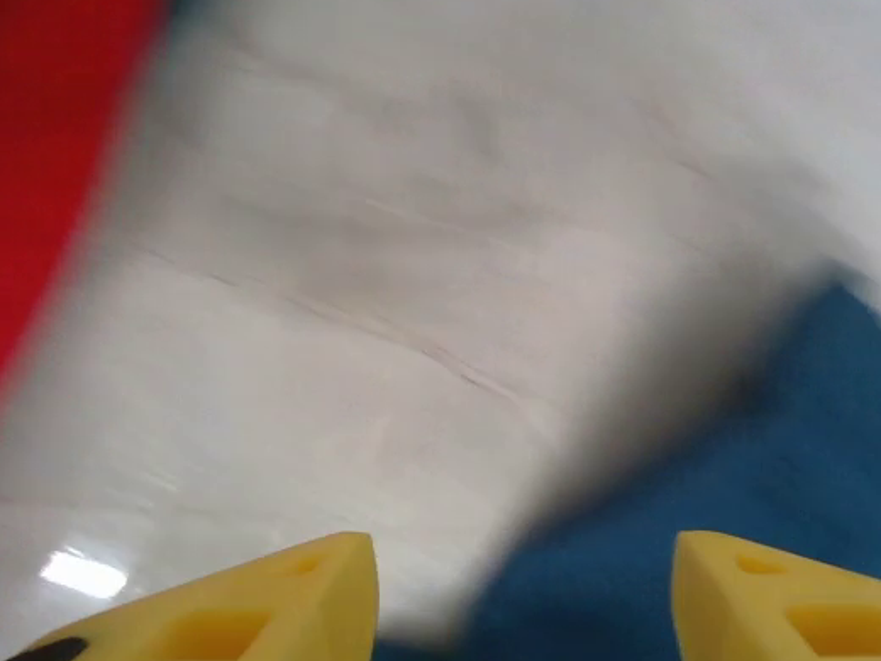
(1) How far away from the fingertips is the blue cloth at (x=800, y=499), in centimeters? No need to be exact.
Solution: I'd put it at 7 centimeters.
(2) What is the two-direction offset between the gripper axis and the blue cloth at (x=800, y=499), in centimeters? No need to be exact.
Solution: The gripper should go 6 centimeters right and 2 centimeters down.
